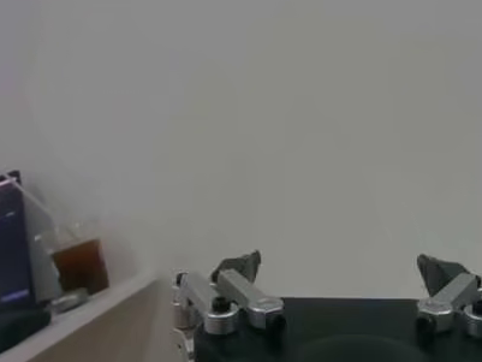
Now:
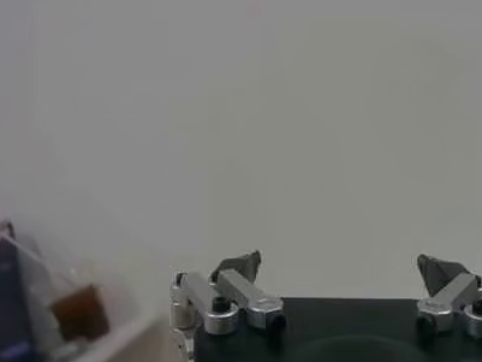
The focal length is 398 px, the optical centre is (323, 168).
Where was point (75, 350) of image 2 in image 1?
[74, 299]
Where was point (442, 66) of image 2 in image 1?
[462, 58]
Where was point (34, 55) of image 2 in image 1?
[56, 7]
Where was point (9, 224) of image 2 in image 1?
[16, 172]
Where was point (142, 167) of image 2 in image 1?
[154, 129]
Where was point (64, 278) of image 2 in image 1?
[68, 230]
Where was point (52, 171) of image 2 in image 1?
[64, 124]
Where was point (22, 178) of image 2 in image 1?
[34, 128]
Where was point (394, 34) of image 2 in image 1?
[418, 21]
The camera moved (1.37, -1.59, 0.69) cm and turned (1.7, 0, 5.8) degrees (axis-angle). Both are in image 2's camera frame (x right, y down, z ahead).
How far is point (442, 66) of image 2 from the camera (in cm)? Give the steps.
In image 1: (462, 58)
Lens distortion: small
Without the rotation = (462, 58) rotated by (-1.7, 0, -5.8) degrees = (450, 57)
Shift in y = 57 - 66 = -9 px, too small to triangulate
Estimated depth: about 61.9 cm
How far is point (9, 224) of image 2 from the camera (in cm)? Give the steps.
In image 1: (16, 172)
Lens distortion: small
Without the rotation = (16, 172) rotated by (-1.7, 0, -5.8) degrees = (18, 215)
Shift in x = 18 - 9 = 9 px, too small to triangulate
Estimated depth: about 72.0 cm
